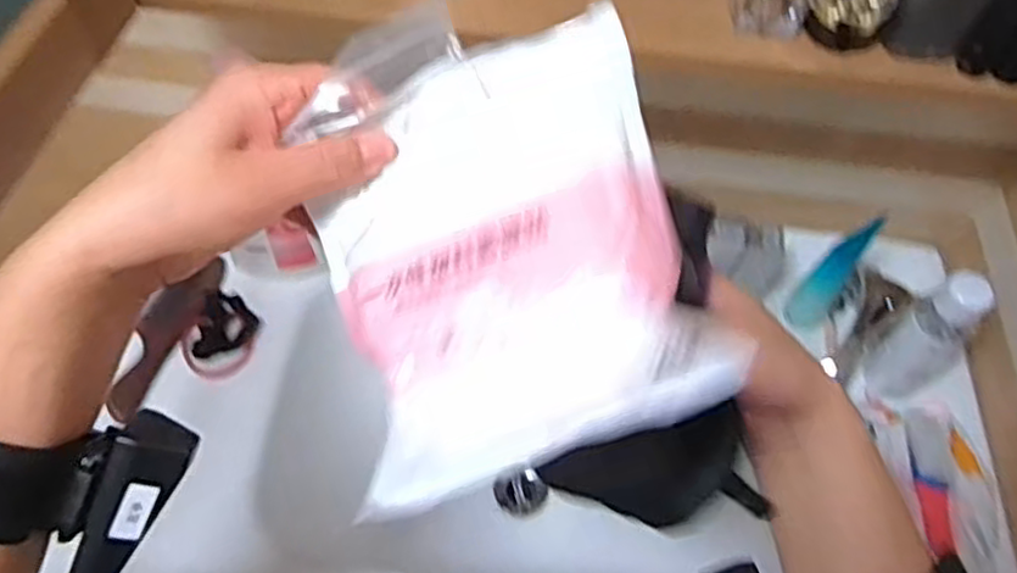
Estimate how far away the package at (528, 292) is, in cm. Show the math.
Edge pixels: (407, 14), (561, 456)
True size: about 16.9 cm
Apparent size = sqrt((561 - 407)^2 + (456 - 14)^2) = 468 px
Focal length: about 810 px
Distance = focal length * true size / apparent size = 810 * 16.9 / 468 = 29.2 cm
